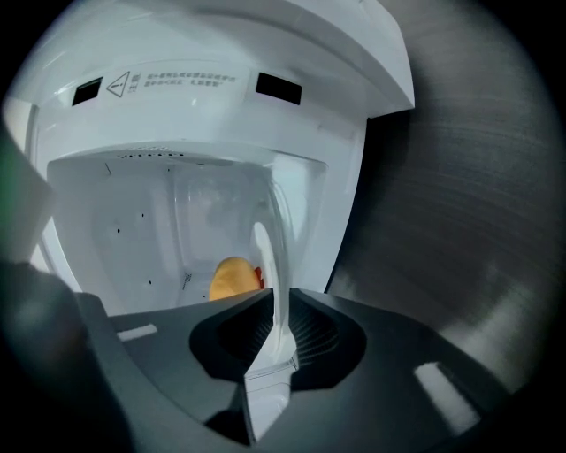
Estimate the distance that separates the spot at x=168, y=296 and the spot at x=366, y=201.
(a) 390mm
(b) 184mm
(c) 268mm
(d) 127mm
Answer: (a) 390mm
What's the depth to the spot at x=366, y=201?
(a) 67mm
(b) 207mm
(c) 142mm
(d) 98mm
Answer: (d) 98mm
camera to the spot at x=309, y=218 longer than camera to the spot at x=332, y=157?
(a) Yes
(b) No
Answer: (a) Yes
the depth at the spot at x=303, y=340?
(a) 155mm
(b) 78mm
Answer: (b) 78mm
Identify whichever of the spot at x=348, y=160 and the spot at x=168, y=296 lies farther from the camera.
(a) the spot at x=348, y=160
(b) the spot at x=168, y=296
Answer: (b) the spot at x=168, y=296
